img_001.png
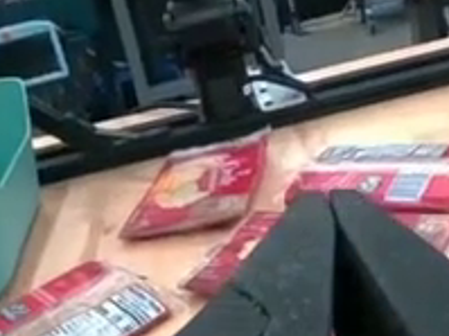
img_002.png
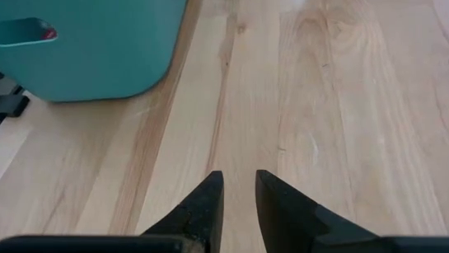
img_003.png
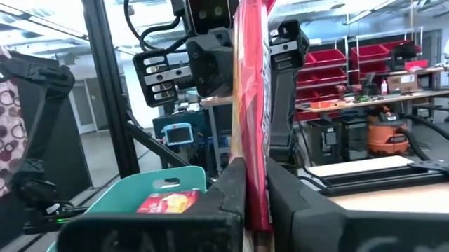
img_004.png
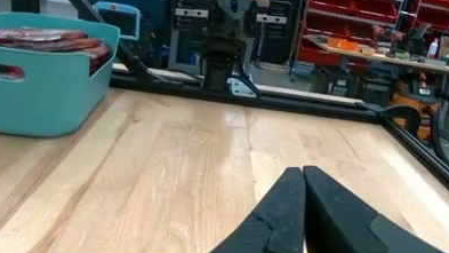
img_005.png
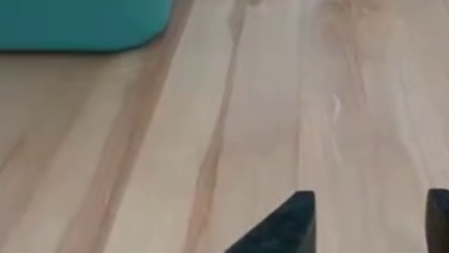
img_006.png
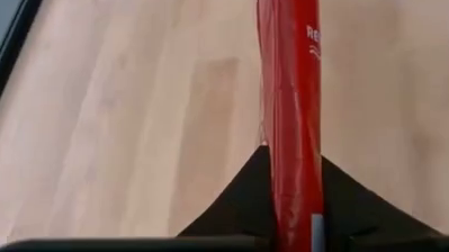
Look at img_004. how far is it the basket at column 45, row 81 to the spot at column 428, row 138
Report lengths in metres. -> Around 2.988 m, point to point.
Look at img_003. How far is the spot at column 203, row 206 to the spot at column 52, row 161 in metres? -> Somewhere around 3.107 m.
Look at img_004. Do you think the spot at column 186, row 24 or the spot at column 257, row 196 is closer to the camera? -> the spot at column 257, row 196
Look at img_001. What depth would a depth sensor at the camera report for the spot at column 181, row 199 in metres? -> It's 0.599 m away.
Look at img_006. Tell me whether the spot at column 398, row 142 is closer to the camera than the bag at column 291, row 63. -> No
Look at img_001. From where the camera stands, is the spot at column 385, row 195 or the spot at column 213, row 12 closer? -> The nearer one is the spot at column 385, row 195.
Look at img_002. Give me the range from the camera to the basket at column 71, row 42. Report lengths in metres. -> The basket at column 71, row 42 sits about 0.184 m away.
